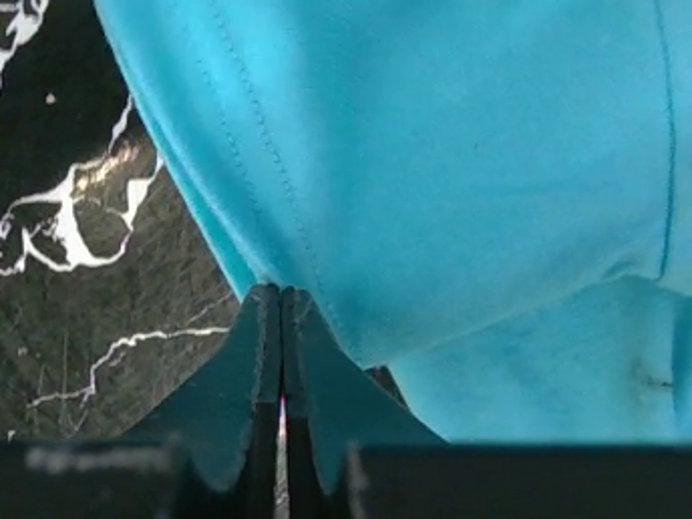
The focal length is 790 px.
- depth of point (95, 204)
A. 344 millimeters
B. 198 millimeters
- B.
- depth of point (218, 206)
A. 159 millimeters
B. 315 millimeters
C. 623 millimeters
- A.
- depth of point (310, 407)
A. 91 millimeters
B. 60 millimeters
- A.
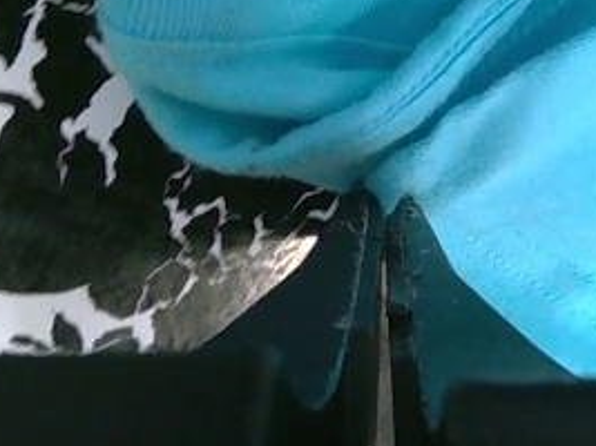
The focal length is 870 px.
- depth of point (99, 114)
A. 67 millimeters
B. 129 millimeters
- B.
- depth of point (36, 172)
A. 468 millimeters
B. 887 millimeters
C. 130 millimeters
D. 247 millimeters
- C.
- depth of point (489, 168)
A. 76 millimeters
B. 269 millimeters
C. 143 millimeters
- C.
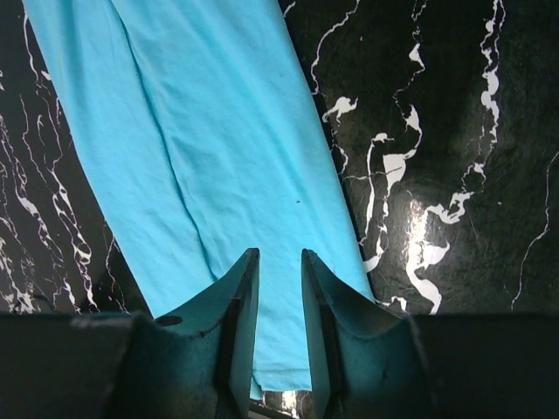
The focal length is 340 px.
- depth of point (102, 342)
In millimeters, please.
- 33 millimeters
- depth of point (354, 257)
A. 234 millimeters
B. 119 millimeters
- A.
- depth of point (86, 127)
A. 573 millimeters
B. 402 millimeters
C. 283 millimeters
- C.
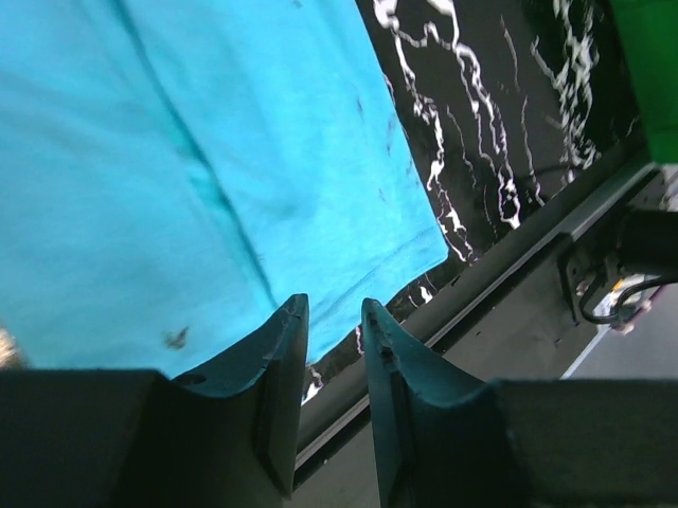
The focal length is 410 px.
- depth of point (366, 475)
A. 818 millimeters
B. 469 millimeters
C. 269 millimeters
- C.
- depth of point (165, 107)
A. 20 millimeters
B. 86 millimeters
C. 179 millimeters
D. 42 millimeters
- C.
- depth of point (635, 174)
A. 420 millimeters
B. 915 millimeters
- A.
